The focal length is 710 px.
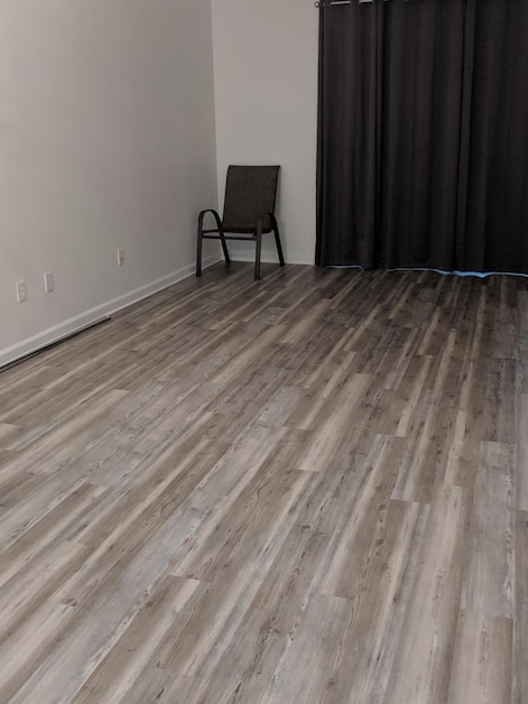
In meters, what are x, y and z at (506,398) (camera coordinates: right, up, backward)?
(1.07, -0.20, -3.15)

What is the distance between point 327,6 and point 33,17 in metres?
2.54

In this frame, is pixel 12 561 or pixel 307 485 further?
pixel 307 485

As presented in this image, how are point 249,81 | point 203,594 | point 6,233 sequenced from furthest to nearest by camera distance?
point 249,81, point 6,233, point 203,594

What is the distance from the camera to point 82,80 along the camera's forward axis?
4.11 meters

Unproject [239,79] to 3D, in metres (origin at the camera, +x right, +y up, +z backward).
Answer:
(-0.21, 2.29, -5.82)

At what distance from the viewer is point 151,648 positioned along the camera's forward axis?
1.75 m

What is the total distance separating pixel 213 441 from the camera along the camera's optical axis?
2.81 meters

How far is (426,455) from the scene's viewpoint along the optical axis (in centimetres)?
267

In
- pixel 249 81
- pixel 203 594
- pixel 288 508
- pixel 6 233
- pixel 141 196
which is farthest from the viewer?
pixel 249 81

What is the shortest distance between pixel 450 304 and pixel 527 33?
2.06 m

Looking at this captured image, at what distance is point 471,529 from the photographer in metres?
2.20

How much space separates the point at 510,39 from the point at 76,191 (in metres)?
3.26

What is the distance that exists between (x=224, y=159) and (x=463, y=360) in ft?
10.7

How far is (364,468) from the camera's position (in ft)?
8.51

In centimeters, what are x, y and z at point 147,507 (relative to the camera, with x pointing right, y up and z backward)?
(-38, -51, -236)

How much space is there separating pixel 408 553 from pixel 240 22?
16.1 ft

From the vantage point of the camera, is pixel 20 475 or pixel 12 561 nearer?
pixel 12 561

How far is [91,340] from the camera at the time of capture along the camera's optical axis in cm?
409

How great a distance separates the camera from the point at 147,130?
490 cm

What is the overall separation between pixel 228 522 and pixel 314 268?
12.6ft

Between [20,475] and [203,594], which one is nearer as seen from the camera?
[203,594]

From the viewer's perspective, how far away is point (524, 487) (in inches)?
95.7
